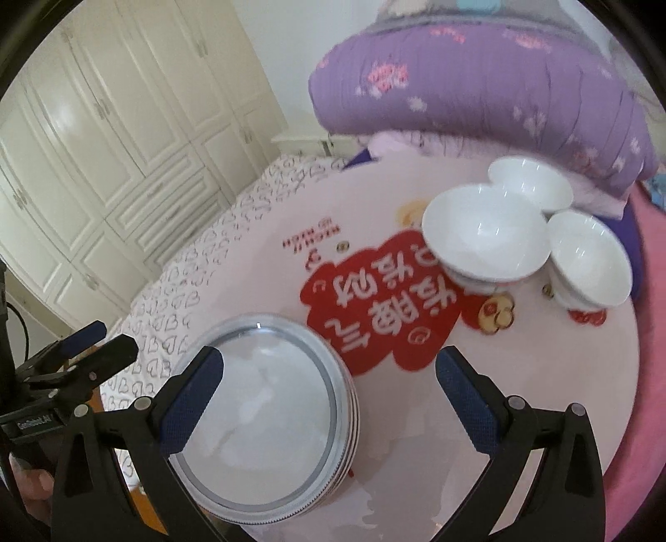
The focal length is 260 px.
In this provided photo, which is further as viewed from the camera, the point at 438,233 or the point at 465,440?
the point at 438,233

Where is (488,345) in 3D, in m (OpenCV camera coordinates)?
(0.147, 0.064, 0.196)

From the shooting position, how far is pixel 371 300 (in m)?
0.27

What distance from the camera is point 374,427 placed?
18.8 cm

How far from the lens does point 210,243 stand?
1.29 metres

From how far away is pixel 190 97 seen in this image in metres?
1.25

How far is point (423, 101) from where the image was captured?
0.46 metres

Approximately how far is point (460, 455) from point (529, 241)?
7.86 inches

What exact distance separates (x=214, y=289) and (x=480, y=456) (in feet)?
1.29

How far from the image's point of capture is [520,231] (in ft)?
0.66

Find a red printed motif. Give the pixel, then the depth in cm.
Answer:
(375,296), 27.1 cm

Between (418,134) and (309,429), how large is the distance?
0.70 meters

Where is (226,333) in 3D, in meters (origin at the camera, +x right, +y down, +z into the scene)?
(-0.106, 0.061, 0.250)

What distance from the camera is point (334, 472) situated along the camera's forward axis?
0.473 feet

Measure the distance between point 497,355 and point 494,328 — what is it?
0.03 m

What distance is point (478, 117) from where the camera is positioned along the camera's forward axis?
0.41m

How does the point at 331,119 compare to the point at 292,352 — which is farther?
the point at 331,119

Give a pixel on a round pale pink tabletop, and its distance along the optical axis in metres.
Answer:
(258, 267), 0.364 metres

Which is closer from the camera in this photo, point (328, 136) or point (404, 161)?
point (404, 161)
